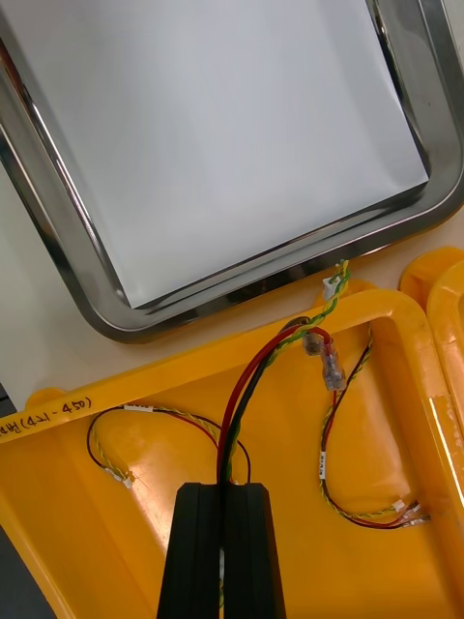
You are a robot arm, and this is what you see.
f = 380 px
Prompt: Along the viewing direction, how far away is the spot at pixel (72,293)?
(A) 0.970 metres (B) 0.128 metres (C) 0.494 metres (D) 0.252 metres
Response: D

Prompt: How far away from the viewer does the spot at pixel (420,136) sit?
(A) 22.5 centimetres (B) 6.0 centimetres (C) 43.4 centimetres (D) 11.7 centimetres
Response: A

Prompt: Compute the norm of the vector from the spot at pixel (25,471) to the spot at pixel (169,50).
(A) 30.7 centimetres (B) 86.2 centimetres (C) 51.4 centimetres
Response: A

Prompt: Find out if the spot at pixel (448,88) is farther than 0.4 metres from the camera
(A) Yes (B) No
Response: B

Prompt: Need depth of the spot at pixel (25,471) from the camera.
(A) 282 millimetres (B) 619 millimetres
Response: A

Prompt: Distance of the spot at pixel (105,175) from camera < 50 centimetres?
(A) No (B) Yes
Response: B

